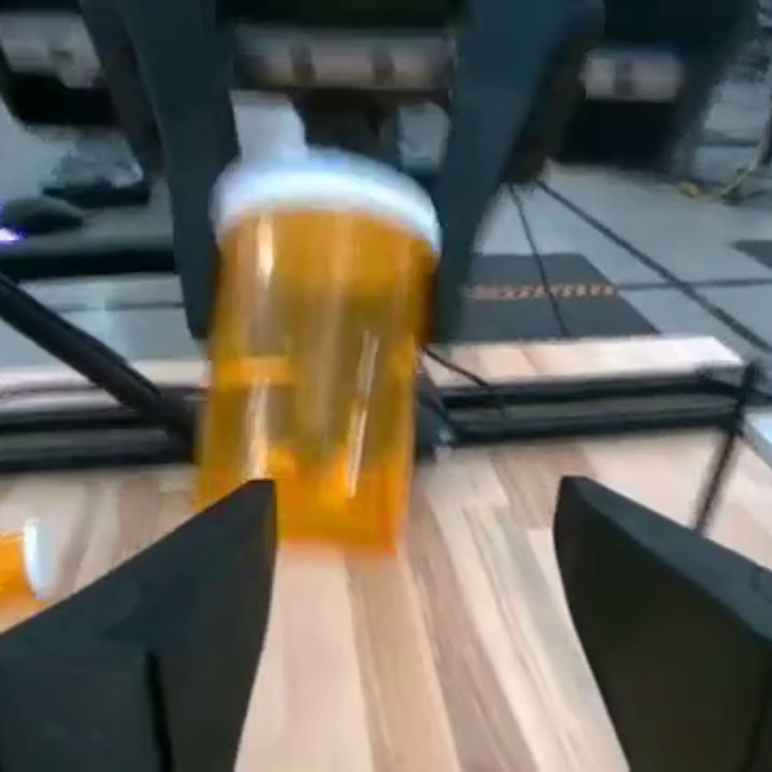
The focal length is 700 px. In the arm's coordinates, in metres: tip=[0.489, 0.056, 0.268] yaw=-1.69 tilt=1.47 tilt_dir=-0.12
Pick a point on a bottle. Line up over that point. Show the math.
Bottle: at (312, 376)
Spot straight below the gripper: below the image
Offset right in the image: about -0.018 m
Offset up in the image: about 0.022 m
Image right, in the arm's axes = (cos(yaw), sin(yaw)) = (cos(-1.69), sin(-1.69)) = (-0.119, -0.993)
Image up, in the arm's axes = (-sin(yaw), cos(yaw)) = (0.993, -0.119)
Move = offset right * image right + offset up * image up = -0.018 * (-0.119, -0.993) + 0.022 * (0.993, -0.119) = (0.024, 0.015) m
Target = tip + move = (0.489, 0.056) + (0.024, 0.015) = (0.513, 0.071) m
Length of the move = sqrt(0.024^2 + 0.015^2) = 0.028 m
Lined up already (within 0.02 m)? 0.028 >= 0.02, so no
